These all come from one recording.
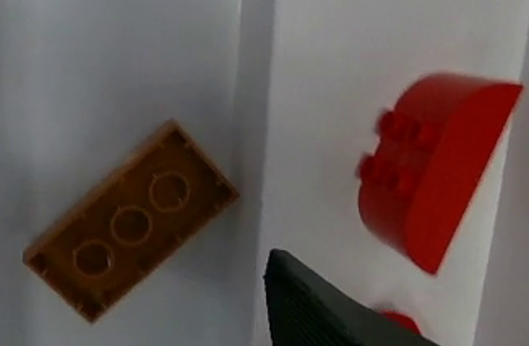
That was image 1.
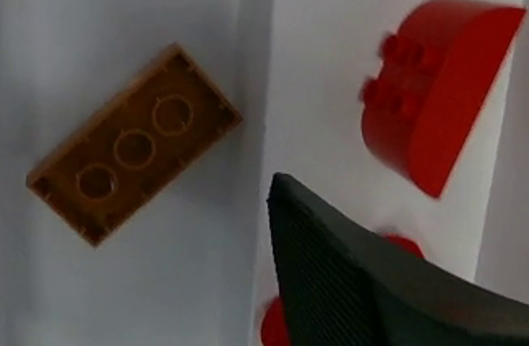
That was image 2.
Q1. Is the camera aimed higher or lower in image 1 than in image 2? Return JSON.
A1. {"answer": "higher"}

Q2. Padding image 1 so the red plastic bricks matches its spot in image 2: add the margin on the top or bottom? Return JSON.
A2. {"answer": "bottom"}

